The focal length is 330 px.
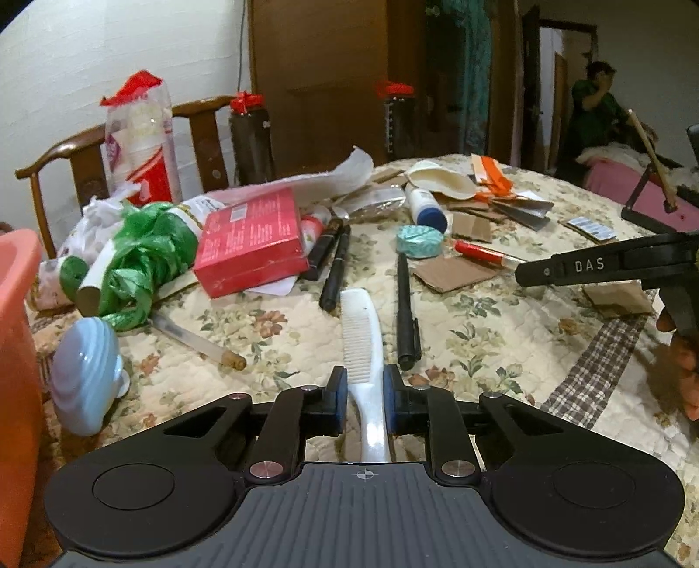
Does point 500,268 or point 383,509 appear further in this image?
point 500,268

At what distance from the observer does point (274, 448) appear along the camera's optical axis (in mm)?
68

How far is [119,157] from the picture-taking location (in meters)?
0.373

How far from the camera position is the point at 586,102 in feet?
5.159

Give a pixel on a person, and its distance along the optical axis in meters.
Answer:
(599,105), 1.559 meters

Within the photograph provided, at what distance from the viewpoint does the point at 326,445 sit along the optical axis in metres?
0.144

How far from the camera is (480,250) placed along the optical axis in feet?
0.901

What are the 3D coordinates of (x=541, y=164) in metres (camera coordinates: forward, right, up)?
(2.587, 1.678, 1.235)

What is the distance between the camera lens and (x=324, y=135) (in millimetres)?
1063

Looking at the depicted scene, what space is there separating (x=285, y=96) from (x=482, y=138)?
2.797ft

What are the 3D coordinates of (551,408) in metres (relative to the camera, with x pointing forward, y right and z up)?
(0.155, 0.106, -0.064)

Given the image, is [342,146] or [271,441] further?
[342,146]

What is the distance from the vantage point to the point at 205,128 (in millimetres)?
1017

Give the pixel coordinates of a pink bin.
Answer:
[13, 350]

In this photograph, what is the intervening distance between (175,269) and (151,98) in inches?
11.87

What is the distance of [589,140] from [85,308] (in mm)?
2548

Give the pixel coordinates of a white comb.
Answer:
[358, 332]

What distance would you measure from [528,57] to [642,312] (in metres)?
3.057

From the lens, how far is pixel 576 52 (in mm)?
2217

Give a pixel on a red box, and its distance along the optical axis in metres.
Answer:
(249,240), 0.246 metres

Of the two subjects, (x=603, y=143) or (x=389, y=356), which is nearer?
(x=389, y=356)
